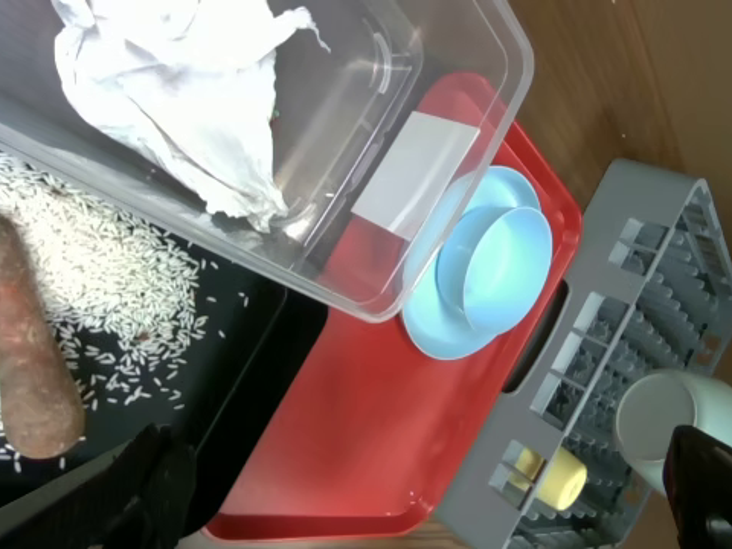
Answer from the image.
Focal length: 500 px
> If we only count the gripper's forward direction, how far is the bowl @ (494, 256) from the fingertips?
37.1 centimetres
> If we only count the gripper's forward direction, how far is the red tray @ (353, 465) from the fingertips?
26.3 centimetres
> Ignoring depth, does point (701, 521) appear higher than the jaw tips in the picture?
no
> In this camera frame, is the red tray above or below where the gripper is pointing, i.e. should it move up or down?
down
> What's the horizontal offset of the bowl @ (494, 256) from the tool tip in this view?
right: 6.3 centimetres
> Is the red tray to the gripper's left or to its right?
left
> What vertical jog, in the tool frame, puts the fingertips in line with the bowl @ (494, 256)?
down: 12.3 centimetres
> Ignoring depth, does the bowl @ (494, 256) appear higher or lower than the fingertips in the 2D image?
higher
